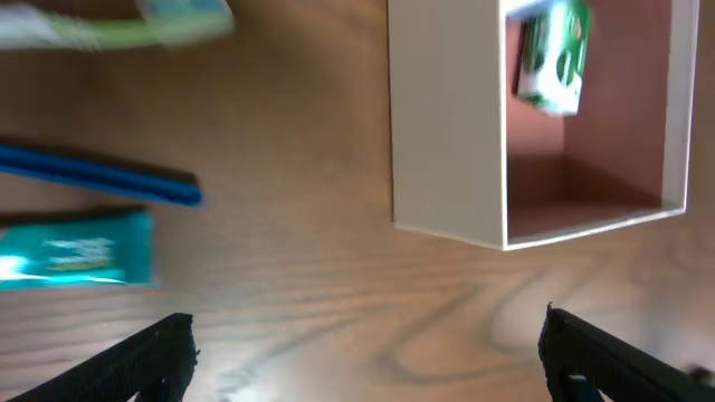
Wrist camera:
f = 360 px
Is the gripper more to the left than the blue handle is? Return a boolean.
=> False
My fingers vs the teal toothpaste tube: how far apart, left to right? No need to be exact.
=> Left 12 centimeters
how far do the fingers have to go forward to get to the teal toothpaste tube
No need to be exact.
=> Approx. 6 centimeters
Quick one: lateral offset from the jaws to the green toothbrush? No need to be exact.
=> Left 11 centimeters
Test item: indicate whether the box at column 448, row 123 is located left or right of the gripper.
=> Right
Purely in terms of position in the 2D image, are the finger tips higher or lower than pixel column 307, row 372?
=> Higher
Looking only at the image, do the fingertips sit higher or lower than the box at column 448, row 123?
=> Lower
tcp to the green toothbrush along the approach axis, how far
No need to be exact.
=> Approx. 11 centimeters
